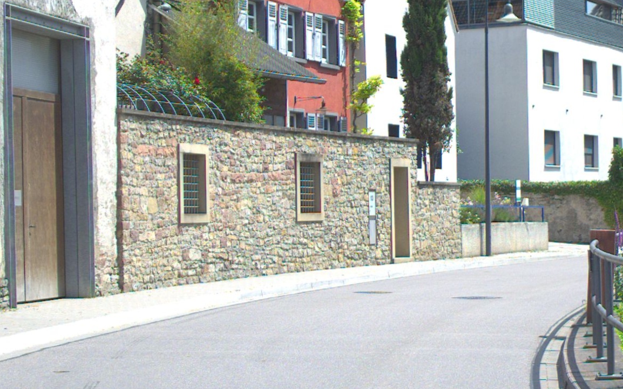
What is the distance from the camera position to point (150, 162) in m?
30.5

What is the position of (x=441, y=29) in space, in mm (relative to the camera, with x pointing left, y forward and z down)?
(-3240, 46160, -4074)

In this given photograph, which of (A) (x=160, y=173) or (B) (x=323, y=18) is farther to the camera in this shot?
(B) (x=323, y=18)

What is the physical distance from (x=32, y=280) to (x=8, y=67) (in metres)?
3.00

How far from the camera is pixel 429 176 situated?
144ft

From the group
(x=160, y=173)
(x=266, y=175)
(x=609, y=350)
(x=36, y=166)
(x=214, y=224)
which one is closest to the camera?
(x=609, y=350)

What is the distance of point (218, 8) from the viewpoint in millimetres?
36168

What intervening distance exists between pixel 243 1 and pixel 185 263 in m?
10.5

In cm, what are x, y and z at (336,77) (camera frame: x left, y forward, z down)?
(-61, 4583, -288)

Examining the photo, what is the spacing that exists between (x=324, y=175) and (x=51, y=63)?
11833 millimetres

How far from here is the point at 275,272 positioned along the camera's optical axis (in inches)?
1411

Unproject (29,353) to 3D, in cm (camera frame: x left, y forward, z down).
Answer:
(296, 1949, 167)

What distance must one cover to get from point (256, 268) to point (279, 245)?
1.30 metres

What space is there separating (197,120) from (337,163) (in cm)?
701

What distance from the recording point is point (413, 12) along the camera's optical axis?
51.2m

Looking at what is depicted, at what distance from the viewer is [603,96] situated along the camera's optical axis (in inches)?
2752

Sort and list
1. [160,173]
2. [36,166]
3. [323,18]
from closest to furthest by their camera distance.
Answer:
[36,166] < [160,173] < [323,18]

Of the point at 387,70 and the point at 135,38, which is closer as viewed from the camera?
the point at 135,38

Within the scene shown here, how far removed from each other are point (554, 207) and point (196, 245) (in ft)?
101

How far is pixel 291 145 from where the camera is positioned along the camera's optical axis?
36.7 metres

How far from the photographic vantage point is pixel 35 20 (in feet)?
86.4

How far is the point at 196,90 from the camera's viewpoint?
33.9 metres

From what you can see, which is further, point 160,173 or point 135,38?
point 135,38
